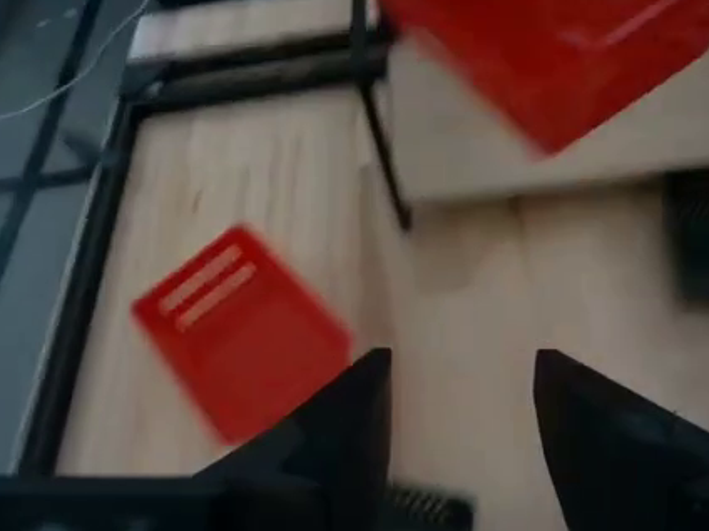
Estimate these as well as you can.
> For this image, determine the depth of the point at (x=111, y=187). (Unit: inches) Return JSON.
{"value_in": 23.0}
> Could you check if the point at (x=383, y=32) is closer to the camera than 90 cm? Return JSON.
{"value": true}
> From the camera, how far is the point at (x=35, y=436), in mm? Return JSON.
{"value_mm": 451}
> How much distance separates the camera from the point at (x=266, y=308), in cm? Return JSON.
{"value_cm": 48.0}
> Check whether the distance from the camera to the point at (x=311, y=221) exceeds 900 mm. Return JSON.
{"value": false}
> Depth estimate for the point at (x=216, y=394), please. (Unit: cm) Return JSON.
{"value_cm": 42.9}
